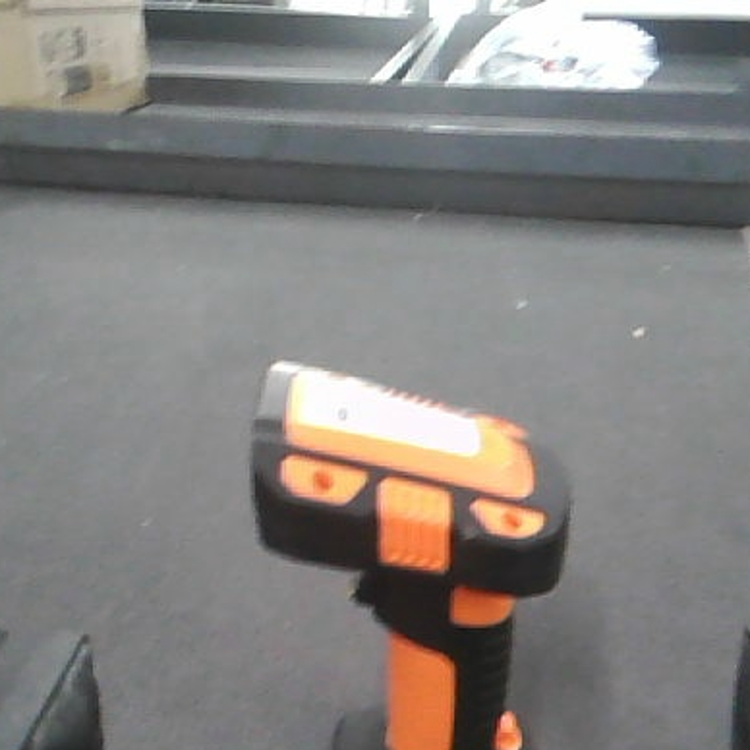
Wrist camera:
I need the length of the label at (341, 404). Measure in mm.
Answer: About 58 mm.
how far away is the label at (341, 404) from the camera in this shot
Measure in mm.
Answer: About 291 mm.
